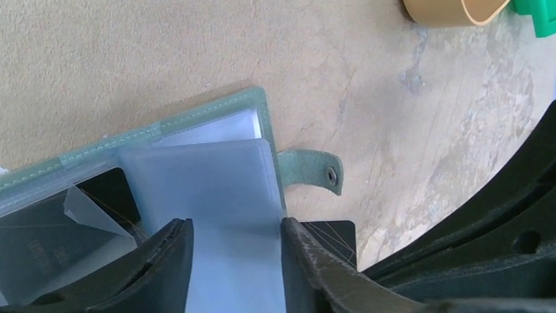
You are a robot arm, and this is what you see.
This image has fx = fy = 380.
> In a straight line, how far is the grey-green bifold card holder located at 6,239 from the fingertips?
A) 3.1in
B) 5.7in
A
